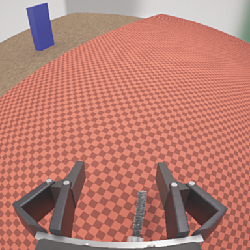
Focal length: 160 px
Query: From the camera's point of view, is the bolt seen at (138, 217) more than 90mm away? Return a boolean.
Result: true
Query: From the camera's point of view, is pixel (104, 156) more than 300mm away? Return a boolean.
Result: false
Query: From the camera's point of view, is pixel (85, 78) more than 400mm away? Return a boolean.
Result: false
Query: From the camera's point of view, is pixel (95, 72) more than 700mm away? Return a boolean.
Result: false
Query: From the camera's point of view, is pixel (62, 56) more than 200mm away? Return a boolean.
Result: true
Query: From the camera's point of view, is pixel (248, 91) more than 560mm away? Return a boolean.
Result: false
